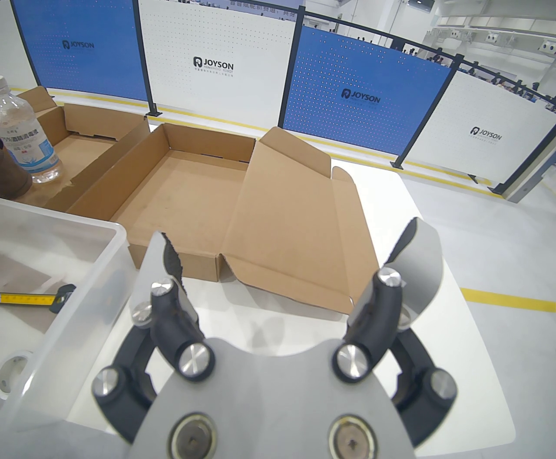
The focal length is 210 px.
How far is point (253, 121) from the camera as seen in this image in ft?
7.822

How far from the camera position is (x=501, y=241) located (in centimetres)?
172.6

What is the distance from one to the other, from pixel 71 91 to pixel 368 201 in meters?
3.628

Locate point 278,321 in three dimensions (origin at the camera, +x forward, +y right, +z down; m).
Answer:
(0.277, 0.002, 0.135)

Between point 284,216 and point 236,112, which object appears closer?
point 284,216

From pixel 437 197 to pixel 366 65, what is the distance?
4.772 ft

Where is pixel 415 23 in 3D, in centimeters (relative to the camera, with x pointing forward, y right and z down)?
(242.9, 177.3, -253.6)

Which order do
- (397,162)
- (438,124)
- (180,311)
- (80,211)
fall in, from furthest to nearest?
(397,162)
(438,124)
(80,211)
(180,311)

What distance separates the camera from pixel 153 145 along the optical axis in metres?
0.430

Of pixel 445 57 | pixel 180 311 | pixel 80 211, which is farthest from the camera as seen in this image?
pixel 445 57

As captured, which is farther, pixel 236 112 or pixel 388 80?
pixel 236 112

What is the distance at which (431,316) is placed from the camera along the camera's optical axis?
31.8cm

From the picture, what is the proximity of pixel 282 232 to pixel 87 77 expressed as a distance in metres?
3.306

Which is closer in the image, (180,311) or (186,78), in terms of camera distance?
(180,311)

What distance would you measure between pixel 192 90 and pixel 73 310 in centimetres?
265.5

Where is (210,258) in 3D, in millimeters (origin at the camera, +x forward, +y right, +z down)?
(253, -81, 45)

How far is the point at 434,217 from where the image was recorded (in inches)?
70.86

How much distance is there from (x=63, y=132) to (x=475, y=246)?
8.111 feet

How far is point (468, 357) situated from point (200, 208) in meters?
0.489

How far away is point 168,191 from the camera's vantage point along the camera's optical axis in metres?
0.403

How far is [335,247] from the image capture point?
1.191 ft

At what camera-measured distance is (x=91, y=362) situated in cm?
20.5

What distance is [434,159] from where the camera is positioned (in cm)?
237.8
